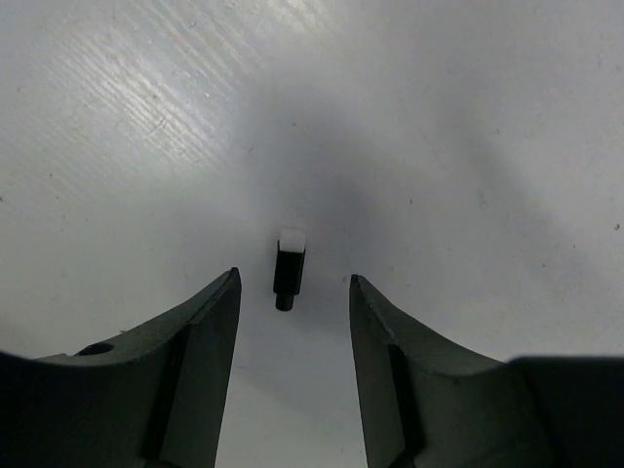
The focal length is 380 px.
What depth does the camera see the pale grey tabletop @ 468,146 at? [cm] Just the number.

17.2

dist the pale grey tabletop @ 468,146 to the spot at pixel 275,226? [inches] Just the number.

3.8

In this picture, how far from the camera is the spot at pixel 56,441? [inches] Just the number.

1.9

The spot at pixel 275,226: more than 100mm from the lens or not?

yes

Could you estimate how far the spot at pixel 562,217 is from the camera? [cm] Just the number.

18.9

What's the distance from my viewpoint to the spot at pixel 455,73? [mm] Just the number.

159

